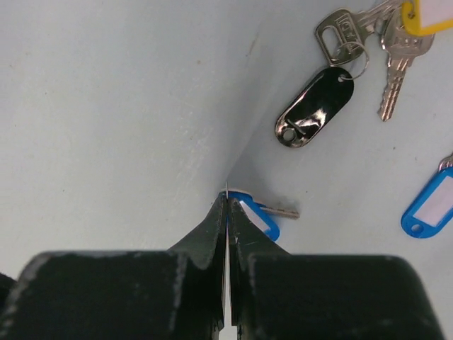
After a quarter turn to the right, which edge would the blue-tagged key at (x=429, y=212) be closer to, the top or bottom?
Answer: bottom
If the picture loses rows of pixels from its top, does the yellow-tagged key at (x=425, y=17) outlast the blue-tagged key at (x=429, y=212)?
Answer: no
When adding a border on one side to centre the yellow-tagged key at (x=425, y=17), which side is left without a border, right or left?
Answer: left
